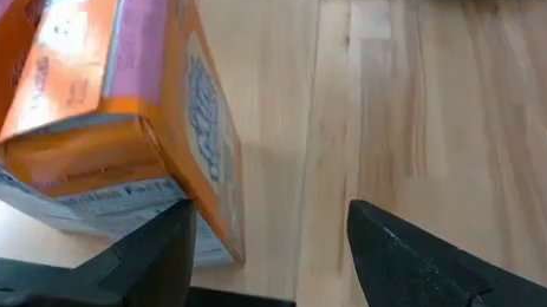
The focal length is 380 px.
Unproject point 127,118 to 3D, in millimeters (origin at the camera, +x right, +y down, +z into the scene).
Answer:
(-33, -8, 82)

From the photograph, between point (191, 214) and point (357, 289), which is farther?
point (357, 289)

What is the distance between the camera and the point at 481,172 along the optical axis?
1.163 feet

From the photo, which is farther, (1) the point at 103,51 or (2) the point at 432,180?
(2) the point at 432,180

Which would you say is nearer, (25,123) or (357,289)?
(25,123)

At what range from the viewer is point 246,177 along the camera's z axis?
0.21m

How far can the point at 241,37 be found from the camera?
0.26 m

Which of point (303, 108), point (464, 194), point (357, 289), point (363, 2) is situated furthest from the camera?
point (363, 2)

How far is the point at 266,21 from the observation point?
0.27 meters

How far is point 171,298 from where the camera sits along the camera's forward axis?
3.14 inches

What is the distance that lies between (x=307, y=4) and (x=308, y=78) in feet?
0.22

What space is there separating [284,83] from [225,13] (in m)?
0.08

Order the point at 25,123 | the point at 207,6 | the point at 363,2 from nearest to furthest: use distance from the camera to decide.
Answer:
the point at 25,123
the point at 207,6
the point at 363,2

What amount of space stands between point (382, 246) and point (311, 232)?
0.853ft

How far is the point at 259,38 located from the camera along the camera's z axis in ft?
0.84

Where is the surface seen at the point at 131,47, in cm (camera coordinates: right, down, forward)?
(-3.4, -2.6, 9.0)

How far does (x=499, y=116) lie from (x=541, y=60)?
0.09 m

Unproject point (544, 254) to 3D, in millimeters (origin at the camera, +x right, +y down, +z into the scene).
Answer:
(212, 80, 317)

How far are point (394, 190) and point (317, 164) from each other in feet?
0.24

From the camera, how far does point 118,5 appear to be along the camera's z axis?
0.316 feet

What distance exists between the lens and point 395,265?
0.269ft

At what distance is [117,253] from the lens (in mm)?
70

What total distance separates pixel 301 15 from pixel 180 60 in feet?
0.57
